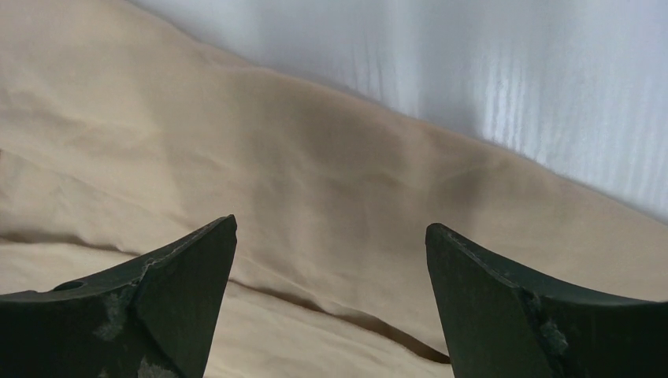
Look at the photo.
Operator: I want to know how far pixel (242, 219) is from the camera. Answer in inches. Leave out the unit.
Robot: 7.3
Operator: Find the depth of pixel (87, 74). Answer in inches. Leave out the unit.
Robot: 7.1
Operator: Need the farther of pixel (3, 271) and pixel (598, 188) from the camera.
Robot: pixel (3, 271)
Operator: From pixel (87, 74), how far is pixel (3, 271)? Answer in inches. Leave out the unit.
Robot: 6.6
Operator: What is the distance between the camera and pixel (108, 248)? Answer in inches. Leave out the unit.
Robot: 8.4
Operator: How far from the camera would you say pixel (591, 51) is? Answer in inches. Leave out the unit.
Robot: 5.2
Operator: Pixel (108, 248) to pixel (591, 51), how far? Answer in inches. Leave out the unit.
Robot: 10.7
